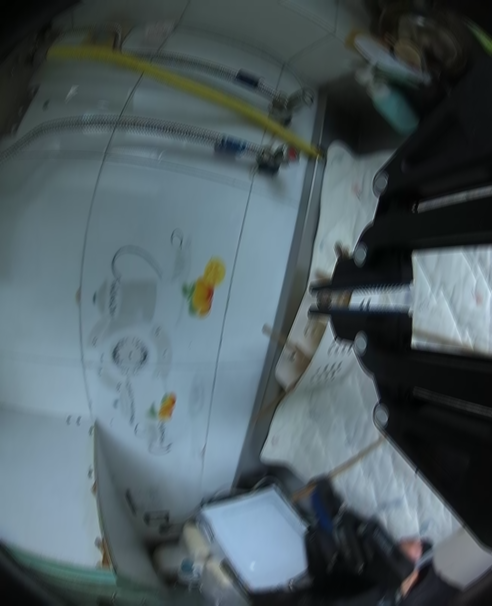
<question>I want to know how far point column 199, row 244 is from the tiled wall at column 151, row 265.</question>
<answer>83mm.</answer>
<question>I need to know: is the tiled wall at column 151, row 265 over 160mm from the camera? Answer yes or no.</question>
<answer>Yes.</answer>
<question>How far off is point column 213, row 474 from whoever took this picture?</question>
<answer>522mm.</answer>
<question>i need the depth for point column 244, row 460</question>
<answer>543mm.</answer>
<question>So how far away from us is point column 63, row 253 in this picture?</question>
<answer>247mm.</answer>
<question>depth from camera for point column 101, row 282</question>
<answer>291mm.</answer>
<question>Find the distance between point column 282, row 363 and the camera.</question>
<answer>399mm.</answer>
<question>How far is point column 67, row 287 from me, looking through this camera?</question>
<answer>263mm.</answer>
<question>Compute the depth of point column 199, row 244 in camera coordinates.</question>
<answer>353mm.</answer>
